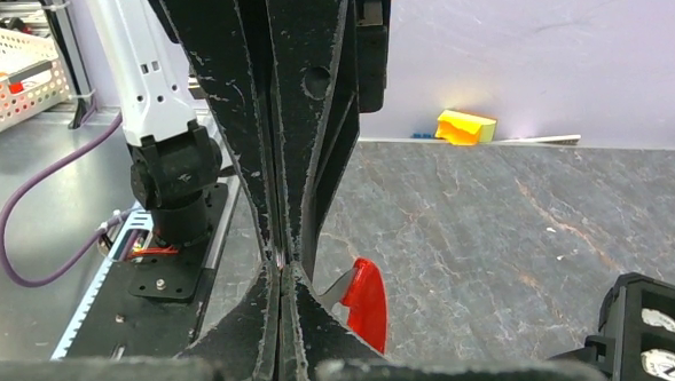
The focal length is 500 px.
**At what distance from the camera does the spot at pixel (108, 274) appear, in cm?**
about 52 centimeters

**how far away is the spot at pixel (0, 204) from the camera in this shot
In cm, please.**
about 61 centimeters

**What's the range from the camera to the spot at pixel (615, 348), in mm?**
about 408 millimeters

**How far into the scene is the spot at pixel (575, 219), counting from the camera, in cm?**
about 63 centimeters

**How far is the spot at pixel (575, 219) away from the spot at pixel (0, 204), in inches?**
about 29 inches

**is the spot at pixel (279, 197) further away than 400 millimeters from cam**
no

